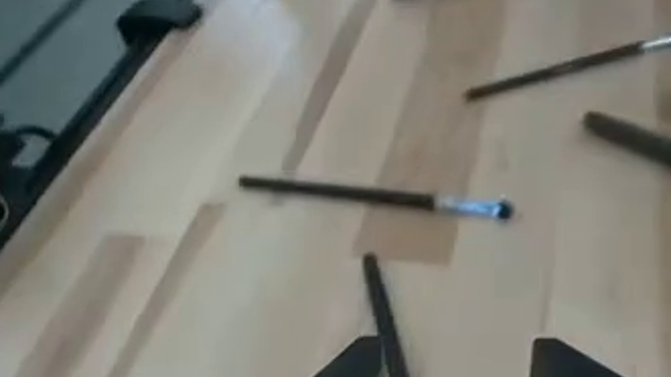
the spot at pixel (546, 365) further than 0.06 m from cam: yes
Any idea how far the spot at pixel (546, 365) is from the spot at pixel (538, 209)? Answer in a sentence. The 3D distance between the spot at pixel (546, 365) and the spot at pixel (538, 209) comes to 0.218 m.
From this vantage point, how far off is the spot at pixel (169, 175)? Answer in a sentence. The camera is separated from the spot at pixel (169, 175) by 0.369 m.
